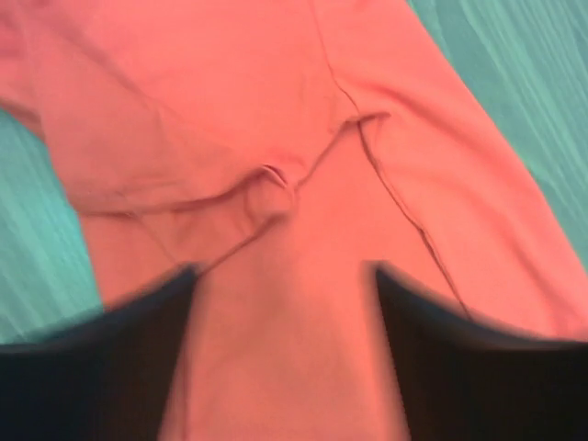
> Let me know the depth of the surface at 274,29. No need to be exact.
~24 cm.
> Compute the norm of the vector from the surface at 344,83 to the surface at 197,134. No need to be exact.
~10 cm.
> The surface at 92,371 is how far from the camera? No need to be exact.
~8 cm.
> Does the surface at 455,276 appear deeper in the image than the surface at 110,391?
Yes.
